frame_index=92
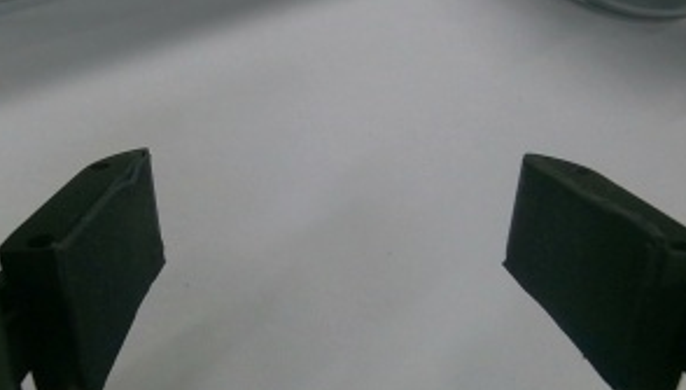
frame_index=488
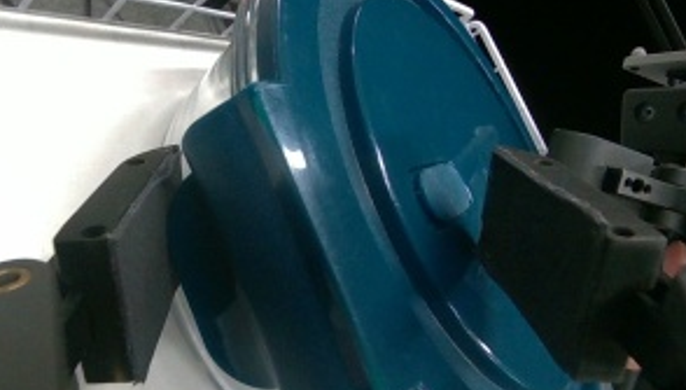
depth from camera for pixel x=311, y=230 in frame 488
85 millimetres
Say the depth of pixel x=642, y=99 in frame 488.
259 millimetres
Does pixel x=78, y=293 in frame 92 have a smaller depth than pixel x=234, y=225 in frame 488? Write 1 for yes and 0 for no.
1
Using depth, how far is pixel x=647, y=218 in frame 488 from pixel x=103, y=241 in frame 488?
176 millimetres
